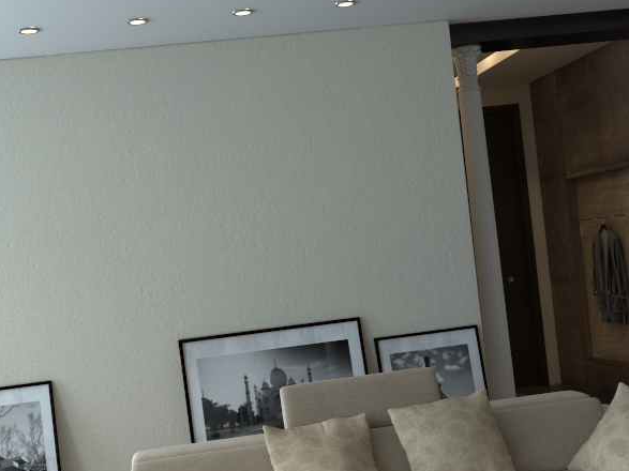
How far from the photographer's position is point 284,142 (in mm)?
6149

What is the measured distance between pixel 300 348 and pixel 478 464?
1.91 meters

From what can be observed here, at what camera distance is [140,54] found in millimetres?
6012

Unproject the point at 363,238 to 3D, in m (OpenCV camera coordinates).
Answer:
(0.32, 0.02, 6.21)

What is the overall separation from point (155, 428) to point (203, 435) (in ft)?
1.05

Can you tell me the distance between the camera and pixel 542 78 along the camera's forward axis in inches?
364

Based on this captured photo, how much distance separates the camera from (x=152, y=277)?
19.6ft

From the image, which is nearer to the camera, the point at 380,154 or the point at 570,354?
the point at 380,154

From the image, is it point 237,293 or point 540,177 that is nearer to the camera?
point 237,293

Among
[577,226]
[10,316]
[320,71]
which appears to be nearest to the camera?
[10,316]

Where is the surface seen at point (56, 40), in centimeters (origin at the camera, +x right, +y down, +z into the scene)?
(-151, -114, 558)

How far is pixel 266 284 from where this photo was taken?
609cm

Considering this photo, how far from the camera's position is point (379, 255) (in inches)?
245

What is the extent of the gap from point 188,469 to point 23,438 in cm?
179

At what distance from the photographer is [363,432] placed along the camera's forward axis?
450 cm

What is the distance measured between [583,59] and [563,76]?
427mm

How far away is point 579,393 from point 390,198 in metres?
1.90

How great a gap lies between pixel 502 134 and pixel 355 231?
3.86 metres

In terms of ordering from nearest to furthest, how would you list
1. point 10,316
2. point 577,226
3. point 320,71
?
1. point 10,316
2. point 320,71
3. point 577,226

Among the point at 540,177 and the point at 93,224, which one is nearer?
the point at 93,224

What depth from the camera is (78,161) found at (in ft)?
19.4

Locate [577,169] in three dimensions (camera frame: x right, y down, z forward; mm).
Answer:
(2358, -586, 8730)

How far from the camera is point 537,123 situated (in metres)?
9.47
